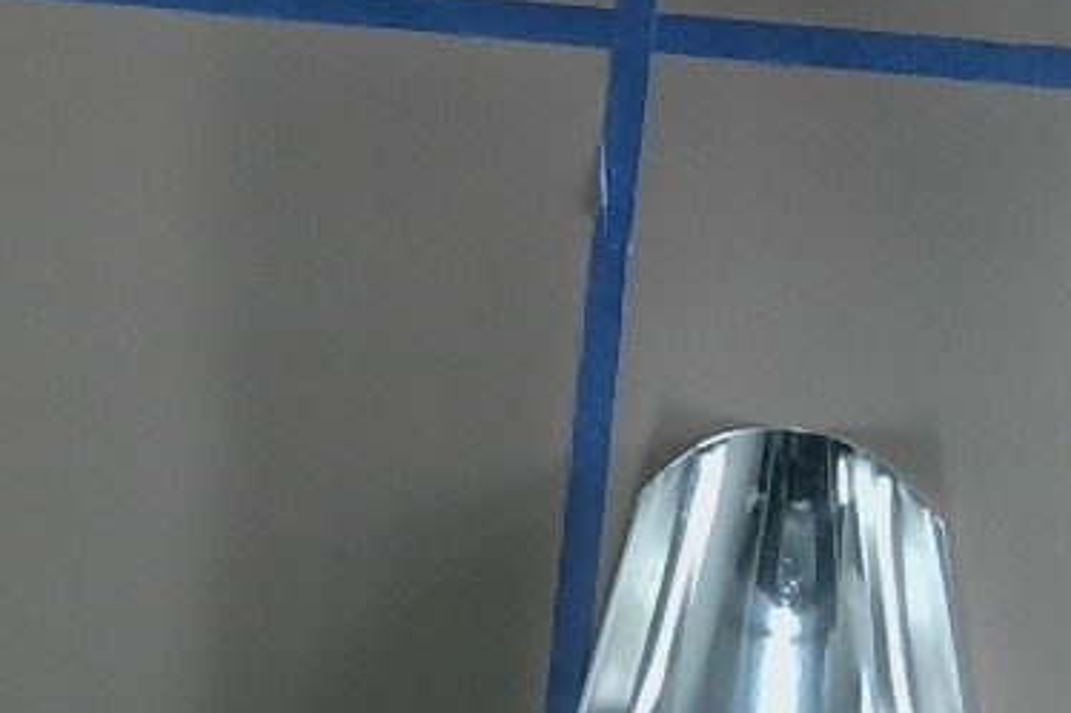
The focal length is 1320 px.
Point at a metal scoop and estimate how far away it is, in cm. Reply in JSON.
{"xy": [771, 694], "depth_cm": 30.6}
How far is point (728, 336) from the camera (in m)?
0.33
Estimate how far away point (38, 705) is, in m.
0.34
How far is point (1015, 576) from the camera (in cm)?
32.1
